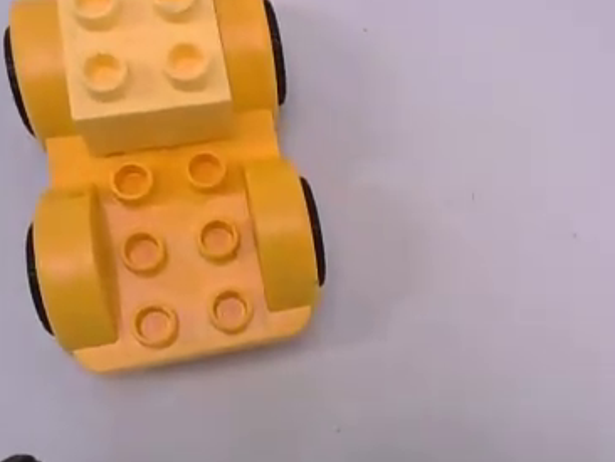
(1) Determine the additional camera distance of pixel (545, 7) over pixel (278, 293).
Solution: Around 0.055 metres, I think.
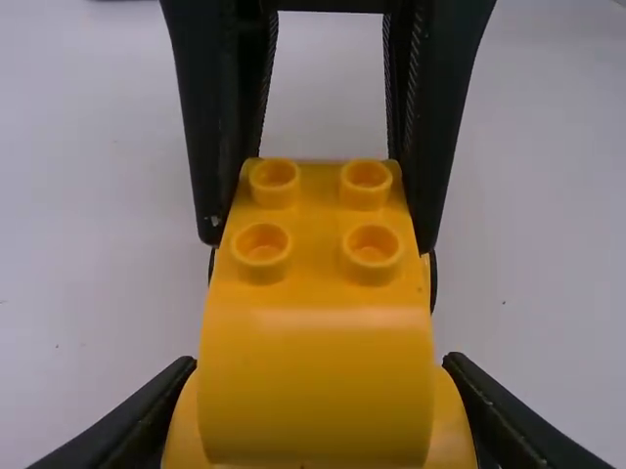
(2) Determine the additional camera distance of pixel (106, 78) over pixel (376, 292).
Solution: Around 0.178 metres, I think.
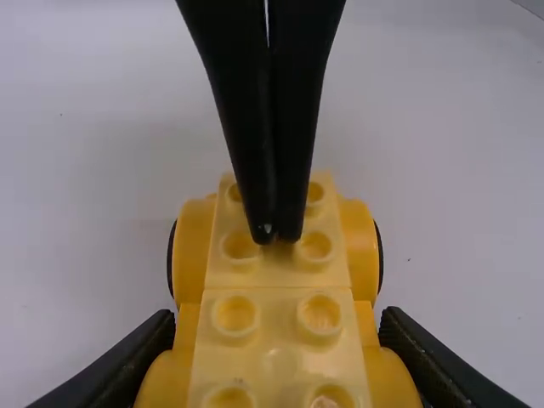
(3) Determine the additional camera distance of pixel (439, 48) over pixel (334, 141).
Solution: Around 0.076 metres, I think.
